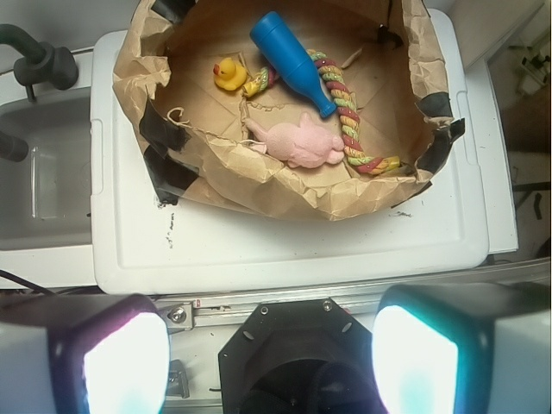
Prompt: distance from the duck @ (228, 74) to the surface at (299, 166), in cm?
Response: ~12.2 cm

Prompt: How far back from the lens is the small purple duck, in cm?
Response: not in this picture

